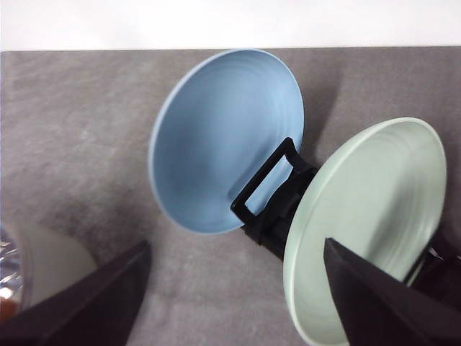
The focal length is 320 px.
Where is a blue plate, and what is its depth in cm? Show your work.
Location: (229, 112)
Edges: (165, 213), (279, 60)
Apparent size = sqrt((279 - 165)^2 + (213 - 60)^2) = 191 px
Physical size: about 19.1 cm
Distance = focal length * physical size / apparent size = 320 * 19.1 / 191 = 32.0 cm
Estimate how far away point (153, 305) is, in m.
0.405
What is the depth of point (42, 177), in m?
0.560
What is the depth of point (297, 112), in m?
0.386
